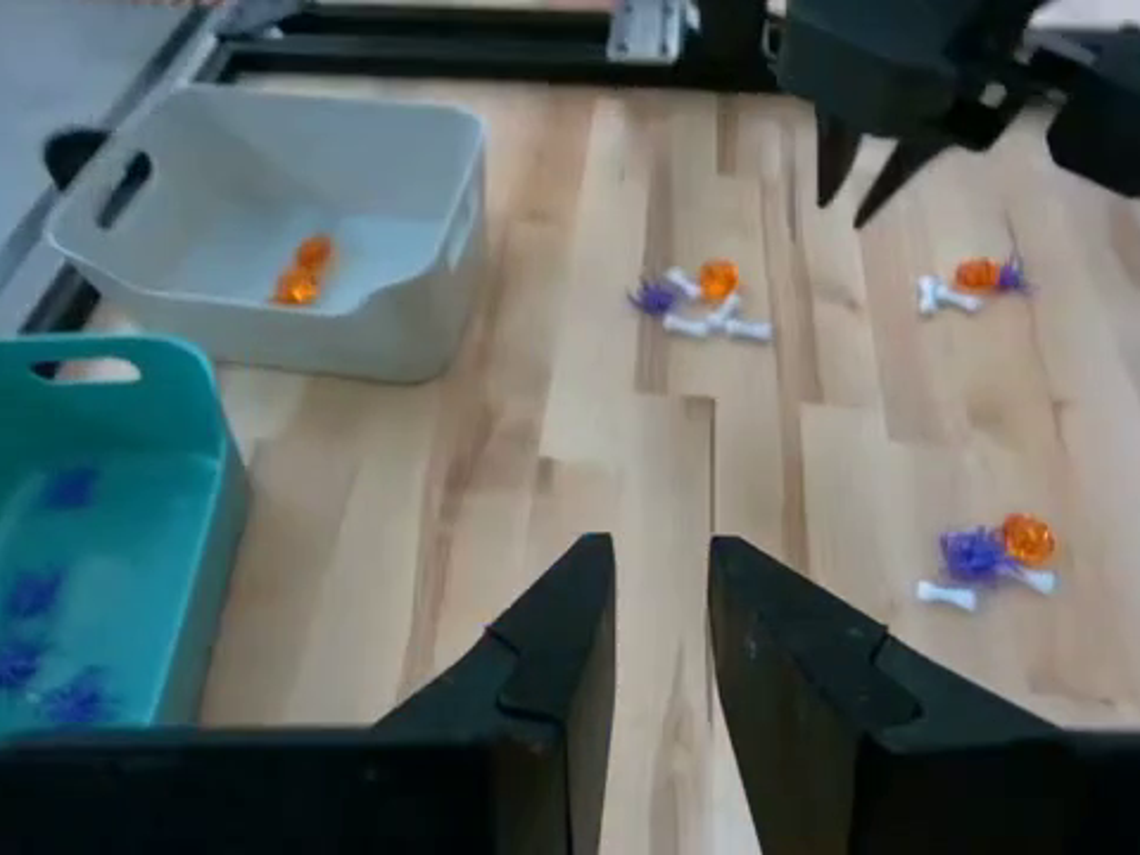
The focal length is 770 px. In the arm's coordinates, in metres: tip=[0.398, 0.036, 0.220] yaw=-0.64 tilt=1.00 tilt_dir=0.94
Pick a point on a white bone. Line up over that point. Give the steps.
White bone: pixel (932, 592)
Going straight down, the gripper lands at: (631, 845)
Error right in the image ≈ 0.135 m
Error up in the image ≈ 0.099 m
Image right, in the arm's axes = (cos(yaw), sin(yaw)) = (cos(-0.64), sin(-0.64)) = (0.802, -0.597)
Image up, in the arm's axes = (-sin(yaw), cos(yaw)) = (0.597, 0.802)
Move = error right * image right + error up * image up = 0.135 * (0.802, -0.597) + 0.099 * (0.597, 0.802) = (0.167, -0.001) m
New position = tip + move = (0.398, 0.036) + (0.167, -0.001) = (0.565, 0.035) m
Distance to move = sqrt(0.167^2 + (-0.001)^2) = 0.167 m
Already lined up (within 0.02 m)? 0.167 >= 0.02, so no
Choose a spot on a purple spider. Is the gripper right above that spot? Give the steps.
Purple spider: pixel (77, 704)
Going straight down, the gripper lands at: (631, 845)
Error right in the image ≈ -0.228 m
Error up in the image ≈ 0.050 m
Image right, in the arm's axes = (cos(yaw), sin(yaw)) = (cos(-0.64), sin(-0.64)) = (0.802, -0.597)
Image up, in the arm's axes = (-sin(yaw), cos(yaw)) = (0.597, 0.802)
Move = error right * image right + error up * image up = -0.228 * (0.802, -0.597) + 0.050 * (0.597, 0.802) = (-0.153, 0.176) m
New position = tip + move = (0.398, 0.036) + (-0.153, 0.176) = (0.245, 0.212) m
Distance to move = sqrt((-0.153)^2 + 0.176^2) = 0.233 m
Lined up (within 0.02 m)? 0.233 >= 0.02, so no
